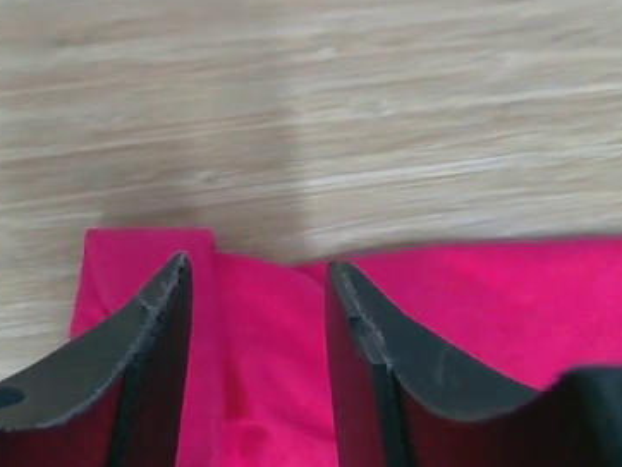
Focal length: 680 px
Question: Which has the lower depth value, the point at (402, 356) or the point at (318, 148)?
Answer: The point at (402, 356), by the look of it.

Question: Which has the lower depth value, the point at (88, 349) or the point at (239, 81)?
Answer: The point at (88, 349), by the look of it.

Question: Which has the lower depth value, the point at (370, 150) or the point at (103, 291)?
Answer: The point at (103, 291), by the look of it.

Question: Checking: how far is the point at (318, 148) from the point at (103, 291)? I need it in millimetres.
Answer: approx 82 mm

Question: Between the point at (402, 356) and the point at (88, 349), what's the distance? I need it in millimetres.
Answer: The distance is about 43 mm.

